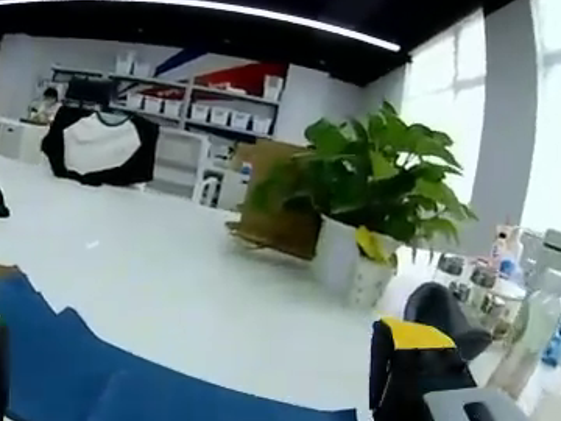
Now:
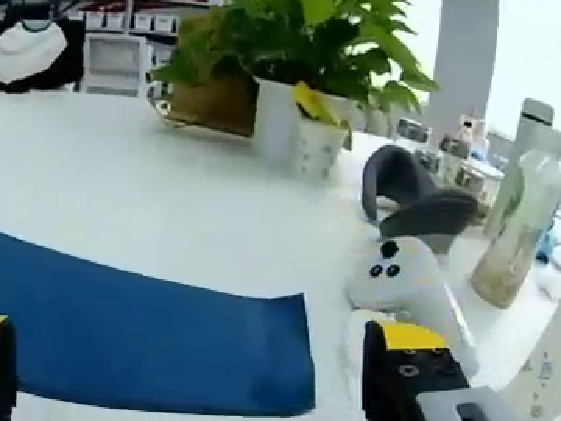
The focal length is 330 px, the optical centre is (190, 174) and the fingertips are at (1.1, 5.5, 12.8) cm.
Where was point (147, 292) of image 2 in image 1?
[230, 400]
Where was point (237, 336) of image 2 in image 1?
out of view
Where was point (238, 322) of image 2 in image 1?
out of view
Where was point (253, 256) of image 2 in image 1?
[317, 379]
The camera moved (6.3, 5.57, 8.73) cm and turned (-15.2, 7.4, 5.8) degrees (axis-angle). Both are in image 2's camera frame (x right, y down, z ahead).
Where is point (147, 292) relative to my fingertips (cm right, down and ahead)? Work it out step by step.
Match in image 1: (230, 400)
Lens distortion: too large to triangulate
Estimated depth ~ 19.7 cm
Right of the camera ~ -2.7 cm
Down from the camera ~ 7.4 cm
From the fingertips = (right, down, depth) - fingertips = (-2.7, 7.4, 19.7) - (1.1, 5.5, 12.8) = (-3.8, 1.9, 6.9) cm
Between the fingers? no
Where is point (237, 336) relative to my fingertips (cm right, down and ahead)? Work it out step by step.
Match in image 1: out of view, so can't triangulate
Estimated depth ~ 17.1 cm
Right of the camera ~ 2.7 cm
Down from the camera ~ 9.2 cm
From the fingertips = (right, down, depth) - fingertips = (2.7, 9.2, 17.1) - (1.1, 5.5, 12.8) = (1.6, 3.7, 4.3) cm
Between the fingers? no
